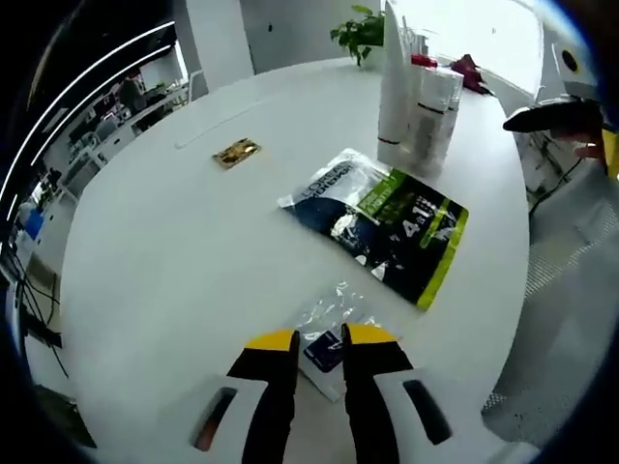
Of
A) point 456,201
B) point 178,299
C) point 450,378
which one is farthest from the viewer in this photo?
point 456,201

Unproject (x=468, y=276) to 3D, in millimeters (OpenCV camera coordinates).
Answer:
(126, 37, 130)

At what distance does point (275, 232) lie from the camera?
0.18 meters

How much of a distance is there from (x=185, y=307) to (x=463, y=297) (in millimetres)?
225

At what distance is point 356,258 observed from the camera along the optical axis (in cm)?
15.0

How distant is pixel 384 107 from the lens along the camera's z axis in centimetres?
16.6

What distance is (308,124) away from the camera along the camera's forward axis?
30.0cm

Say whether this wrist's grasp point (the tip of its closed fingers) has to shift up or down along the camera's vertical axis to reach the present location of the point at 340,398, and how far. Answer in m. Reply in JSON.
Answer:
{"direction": "down", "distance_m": 0.053}

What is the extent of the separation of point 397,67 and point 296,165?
0.511 ft

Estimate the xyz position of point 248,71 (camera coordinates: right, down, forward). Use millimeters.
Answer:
(-913, -2220, 2070)

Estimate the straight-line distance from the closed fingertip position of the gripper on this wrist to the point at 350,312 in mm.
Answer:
28

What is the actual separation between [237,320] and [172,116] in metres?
0.87

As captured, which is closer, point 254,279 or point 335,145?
point 254,279

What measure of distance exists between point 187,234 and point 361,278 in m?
0.18

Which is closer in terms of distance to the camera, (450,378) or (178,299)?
(450,378)

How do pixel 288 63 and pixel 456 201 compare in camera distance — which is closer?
pixel 456 201

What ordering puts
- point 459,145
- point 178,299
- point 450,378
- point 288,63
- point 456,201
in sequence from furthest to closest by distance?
point 288,63, point 459,145, point 456,201, point 178,299, point 450,378

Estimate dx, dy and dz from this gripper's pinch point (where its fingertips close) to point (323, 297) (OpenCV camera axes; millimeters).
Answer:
(9, -5, 13)

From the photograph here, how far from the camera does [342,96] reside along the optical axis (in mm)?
391

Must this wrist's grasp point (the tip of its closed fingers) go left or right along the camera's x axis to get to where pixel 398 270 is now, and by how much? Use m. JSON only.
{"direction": "right", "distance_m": 0.065}

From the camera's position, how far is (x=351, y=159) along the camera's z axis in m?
0.22

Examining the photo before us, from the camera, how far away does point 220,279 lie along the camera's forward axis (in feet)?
0.50

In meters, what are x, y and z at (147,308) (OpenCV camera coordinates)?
(-0.160, 0.074, 0.138)

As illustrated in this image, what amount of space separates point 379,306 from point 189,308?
14.9cm

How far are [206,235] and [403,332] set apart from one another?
0.622 feet

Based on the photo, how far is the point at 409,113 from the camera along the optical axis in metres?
0.16

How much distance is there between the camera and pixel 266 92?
0.49 metres
